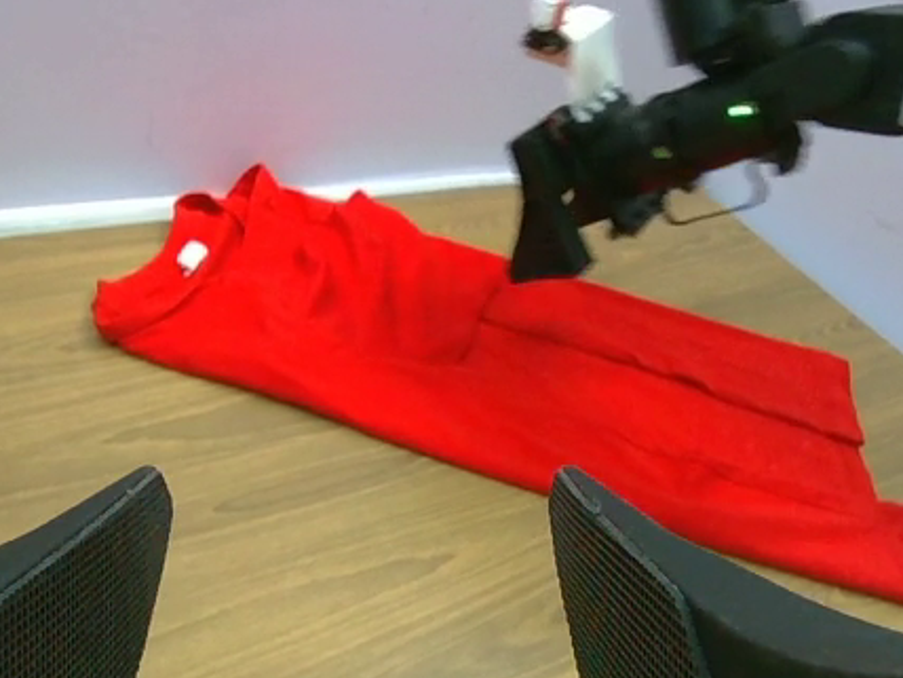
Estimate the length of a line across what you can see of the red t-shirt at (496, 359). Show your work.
Real size ≈ 59.5 cm
Edges: (163, 246), (872, 487)
Size in the image = √((872 − 163)² + (487 − 246)²) = 749 px
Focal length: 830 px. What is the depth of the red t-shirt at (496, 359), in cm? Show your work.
Distance = focal length × real size ÷ size in the image = 830 × 59.5 ÷ 749 = 65.9 cm
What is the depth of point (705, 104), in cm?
48.0
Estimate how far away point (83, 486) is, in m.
0.501
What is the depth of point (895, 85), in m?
0.403
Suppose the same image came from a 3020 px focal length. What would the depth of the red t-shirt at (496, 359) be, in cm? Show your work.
Distance = focal length × real size ÷ size in the image = 3020 × 59.5 ÷ 749 = 239.9 cm
